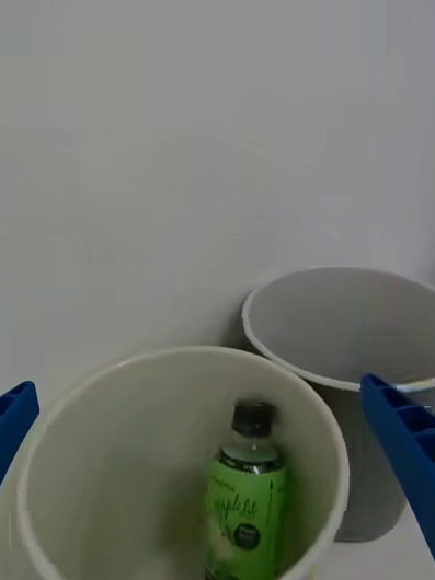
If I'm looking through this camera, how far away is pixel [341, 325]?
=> approximately 510 mm
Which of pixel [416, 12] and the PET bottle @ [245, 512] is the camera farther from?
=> pixel [416, 12]
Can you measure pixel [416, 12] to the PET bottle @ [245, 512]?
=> approximately 553 mm
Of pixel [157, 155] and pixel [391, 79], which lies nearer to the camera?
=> pixel [157, 155]
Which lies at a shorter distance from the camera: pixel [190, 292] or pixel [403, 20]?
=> pixel [190, 292]
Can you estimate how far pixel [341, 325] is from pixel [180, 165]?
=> approximately 280 mm
